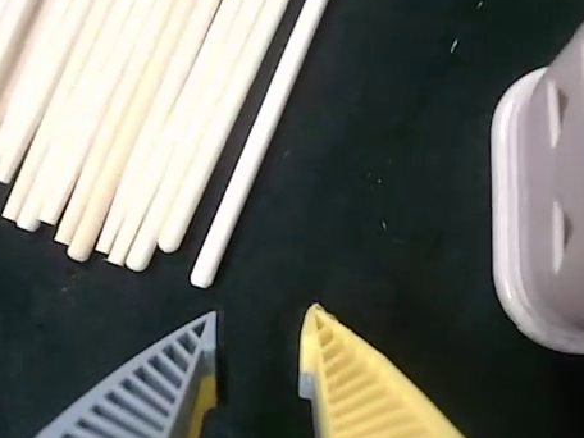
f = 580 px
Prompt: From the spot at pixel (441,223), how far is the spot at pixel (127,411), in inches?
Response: 3.6 inches.

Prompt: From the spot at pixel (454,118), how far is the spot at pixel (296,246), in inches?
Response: 2.1 inches.

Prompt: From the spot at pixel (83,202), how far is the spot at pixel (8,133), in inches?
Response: 1.1 inches.

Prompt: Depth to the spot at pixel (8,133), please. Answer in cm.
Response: 15.4 centimeters.

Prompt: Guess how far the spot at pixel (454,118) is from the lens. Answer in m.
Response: 0.157 meters.

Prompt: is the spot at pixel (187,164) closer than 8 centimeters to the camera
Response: No.

